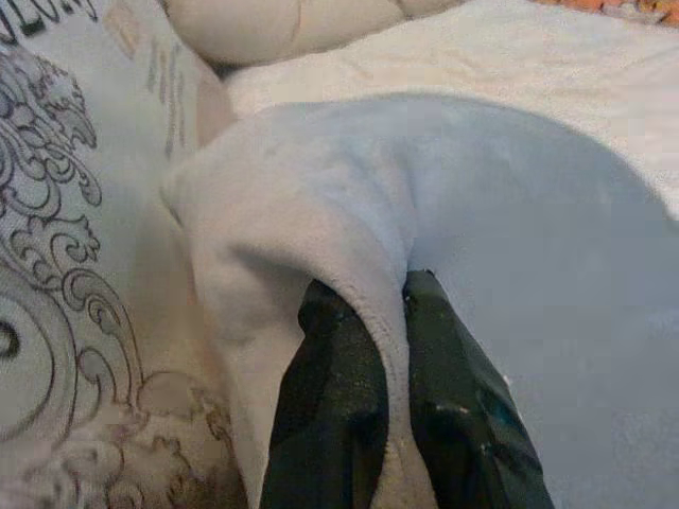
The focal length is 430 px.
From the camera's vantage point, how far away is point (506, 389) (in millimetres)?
67

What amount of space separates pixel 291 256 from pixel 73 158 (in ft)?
0.568

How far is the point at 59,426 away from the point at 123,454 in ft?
0.080

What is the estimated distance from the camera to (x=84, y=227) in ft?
0.599

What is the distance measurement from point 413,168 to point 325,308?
6.3 cm

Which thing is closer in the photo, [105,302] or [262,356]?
[262,356]

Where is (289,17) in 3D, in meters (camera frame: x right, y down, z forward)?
(-0.119, -0.498, 0.898)

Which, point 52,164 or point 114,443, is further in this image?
point 52,164

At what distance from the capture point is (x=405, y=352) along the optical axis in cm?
6.8

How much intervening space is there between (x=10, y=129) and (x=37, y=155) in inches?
0.50

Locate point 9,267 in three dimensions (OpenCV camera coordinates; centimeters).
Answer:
(-10.8, 0.3, 13.8)

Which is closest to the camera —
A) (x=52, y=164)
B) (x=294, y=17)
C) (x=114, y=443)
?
(x=114, y=443)

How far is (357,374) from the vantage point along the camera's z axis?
6.3cm

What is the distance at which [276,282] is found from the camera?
0.100 meters

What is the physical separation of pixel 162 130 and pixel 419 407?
1.060 feet

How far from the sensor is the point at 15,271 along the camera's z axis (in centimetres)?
13.9

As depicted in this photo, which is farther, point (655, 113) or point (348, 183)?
point (655, 113)

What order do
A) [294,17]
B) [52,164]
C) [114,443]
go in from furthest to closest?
[294,17] → [52,164] → [114,443]

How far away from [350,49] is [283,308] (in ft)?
3.168

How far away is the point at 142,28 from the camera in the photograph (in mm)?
422

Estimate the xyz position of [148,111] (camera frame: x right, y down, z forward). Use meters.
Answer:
(-0.146, -0.107, 0.318)

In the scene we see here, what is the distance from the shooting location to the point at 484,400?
6.2 centimetres

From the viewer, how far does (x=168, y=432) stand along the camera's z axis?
0.169 m
